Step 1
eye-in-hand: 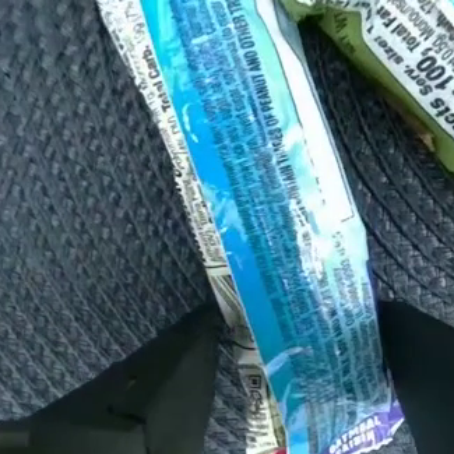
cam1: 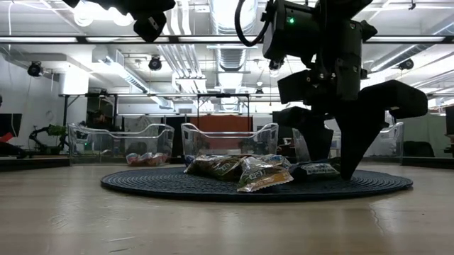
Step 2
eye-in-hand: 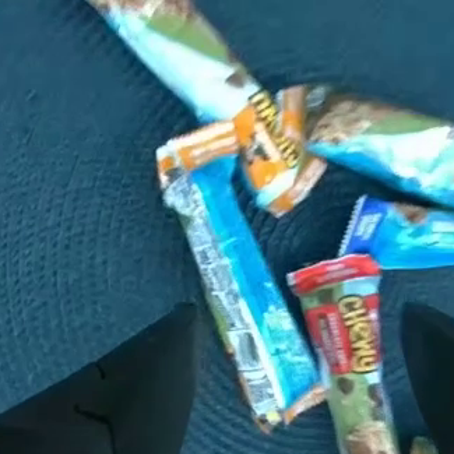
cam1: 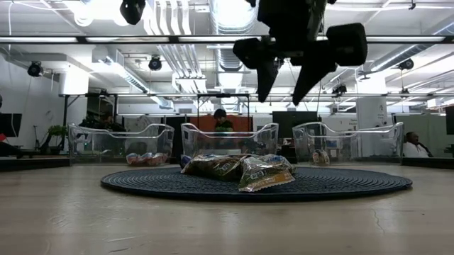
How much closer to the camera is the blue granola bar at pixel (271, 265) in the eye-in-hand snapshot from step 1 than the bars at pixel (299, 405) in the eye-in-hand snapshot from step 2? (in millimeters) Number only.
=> 122
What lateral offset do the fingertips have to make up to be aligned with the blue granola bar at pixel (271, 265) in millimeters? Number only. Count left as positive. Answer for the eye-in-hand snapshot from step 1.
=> +10
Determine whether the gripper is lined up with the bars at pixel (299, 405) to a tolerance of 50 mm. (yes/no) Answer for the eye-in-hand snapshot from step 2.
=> no
